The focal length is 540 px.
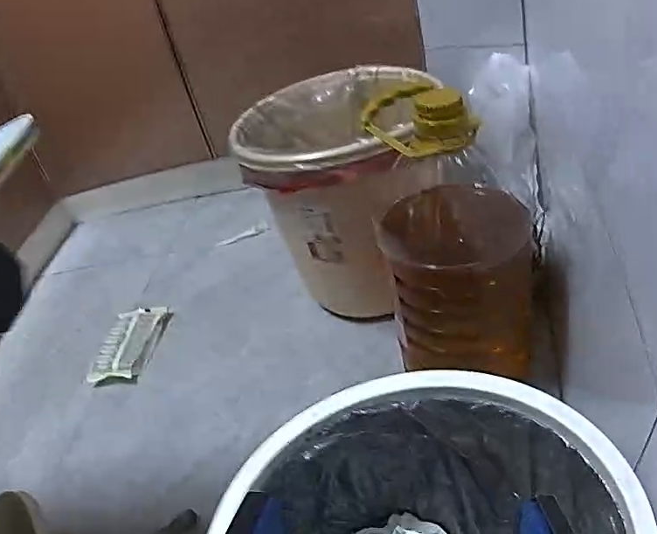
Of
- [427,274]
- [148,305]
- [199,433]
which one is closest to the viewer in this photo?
[427,274]

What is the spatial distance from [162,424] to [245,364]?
0.146 metres

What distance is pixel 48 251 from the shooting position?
1.184m

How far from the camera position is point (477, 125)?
0.451m

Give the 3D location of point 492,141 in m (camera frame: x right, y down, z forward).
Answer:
(0.207, -0.169, 0.668)

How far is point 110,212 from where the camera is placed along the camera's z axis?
122.3 cm

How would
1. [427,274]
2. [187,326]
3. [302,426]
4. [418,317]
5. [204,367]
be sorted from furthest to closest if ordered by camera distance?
[187,326], [204,367], [418,317], [427,274], [302,426]

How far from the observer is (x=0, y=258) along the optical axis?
9.6cm

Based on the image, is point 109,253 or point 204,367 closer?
point 204,367

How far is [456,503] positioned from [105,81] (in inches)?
39.90

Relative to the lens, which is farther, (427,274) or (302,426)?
(427,274)

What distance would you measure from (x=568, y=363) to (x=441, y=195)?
225 mm

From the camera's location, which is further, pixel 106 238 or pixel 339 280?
pixel 106 238

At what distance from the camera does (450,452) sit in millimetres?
334

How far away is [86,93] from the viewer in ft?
3.335

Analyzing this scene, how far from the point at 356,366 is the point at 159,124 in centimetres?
68.0

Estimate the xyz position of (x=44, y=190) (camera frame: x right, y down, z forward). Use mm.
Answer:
(-684, -208, 1166)

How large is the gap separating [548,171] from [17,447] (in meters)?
0.875

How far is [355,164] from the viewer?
55.9 cm

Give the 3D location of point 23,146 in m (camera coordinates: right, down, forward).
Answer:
(-0.197, -0.085, 0.303)

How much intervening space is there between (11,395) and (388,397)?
0.823 metres

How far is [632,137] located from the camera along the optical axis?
0.260 m

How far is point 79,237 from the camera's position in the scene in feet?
4.007
